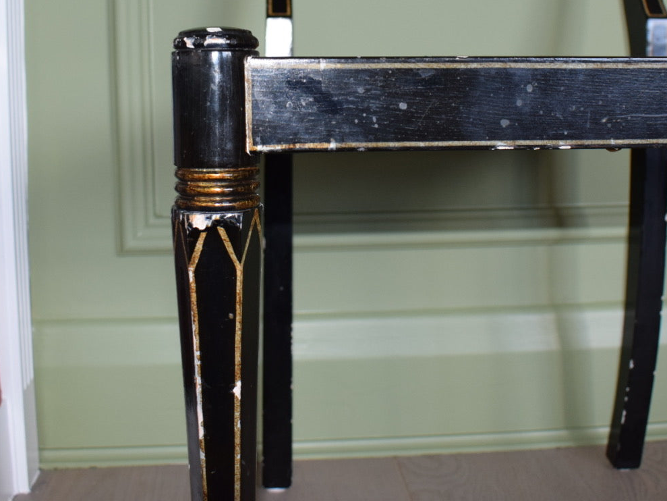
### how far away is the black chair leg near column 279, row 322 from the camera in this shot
87.9 centimetres.

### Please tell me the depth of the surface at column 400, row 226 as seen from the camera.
104.3 centimetres.

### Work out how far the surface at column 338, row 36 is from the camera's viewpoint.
102.0 centimetres.

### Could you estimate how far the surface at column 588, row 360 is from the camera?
105.3 centimetres.

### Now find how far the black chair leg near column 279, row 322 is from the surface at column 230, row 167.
30.3 centimetres.

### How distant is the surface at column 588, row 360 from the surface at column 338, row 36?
41.8 centimetres.

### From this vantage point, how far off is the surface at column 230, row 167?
61.2 centimetres.

